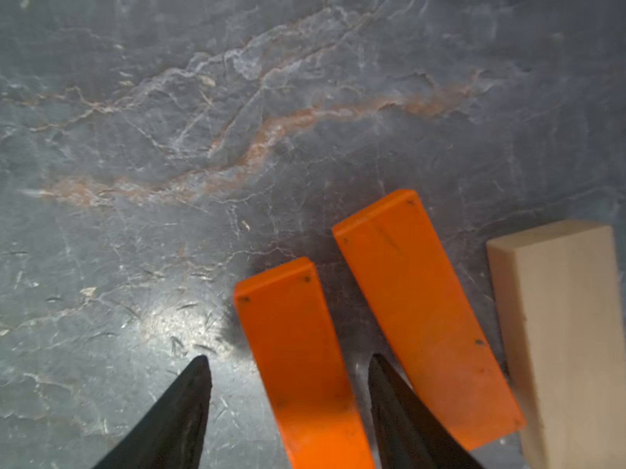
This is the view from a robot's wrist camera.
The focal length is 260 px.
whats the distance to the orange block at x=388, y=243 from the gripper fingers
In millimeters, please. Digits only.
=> 57
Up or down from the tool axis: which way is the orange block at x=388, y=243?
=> up
